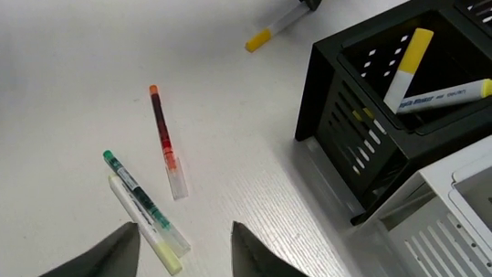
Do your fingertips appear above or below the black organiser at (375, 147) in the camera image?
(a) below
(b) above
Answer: (a) below
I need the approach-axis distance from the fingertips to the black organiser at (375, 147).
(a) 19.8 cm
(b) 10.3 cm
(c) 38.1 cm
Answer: (b) 10.3 cm
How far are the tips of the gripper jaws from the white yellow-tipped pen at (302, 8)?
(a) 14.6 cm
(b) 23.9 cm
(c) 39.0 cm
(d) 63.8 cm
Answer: (c) 39.0 cm
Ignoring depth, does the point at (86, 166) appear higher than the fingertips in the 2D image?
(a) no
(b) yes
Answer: (b) yes
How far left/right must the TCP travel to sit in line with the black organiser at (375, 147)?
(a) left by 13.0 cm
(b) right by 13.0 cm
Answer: (b) right by 13.0 cm
